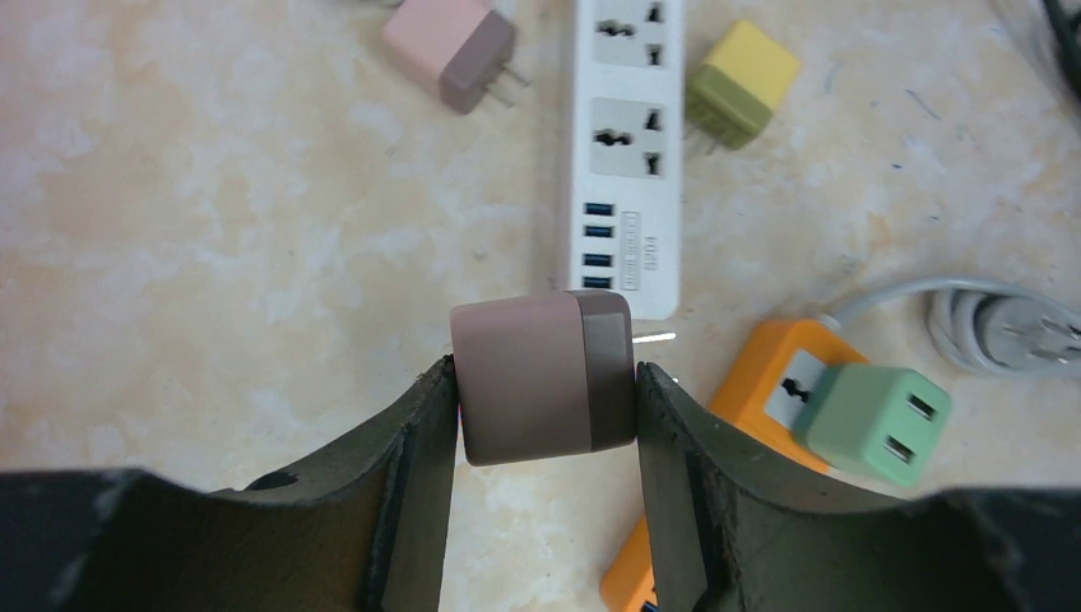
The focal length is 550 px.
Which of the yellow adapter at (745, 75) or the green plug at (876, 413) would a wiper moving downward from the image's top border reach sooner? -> the yellow adapter
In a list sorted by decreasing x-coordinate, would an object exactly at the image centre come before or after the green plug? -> after
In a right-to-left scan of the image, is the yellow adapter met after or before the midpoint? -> before
